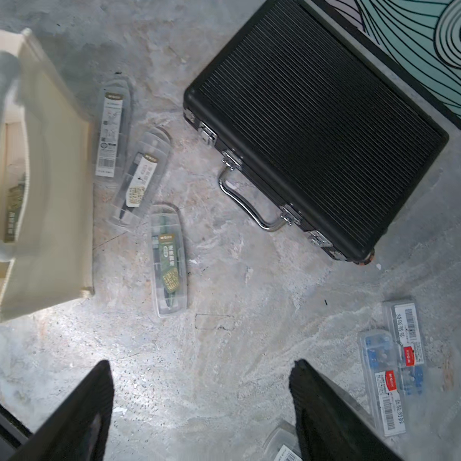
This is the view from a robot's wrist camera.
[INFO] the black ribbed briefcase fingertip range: 34 centimetres.
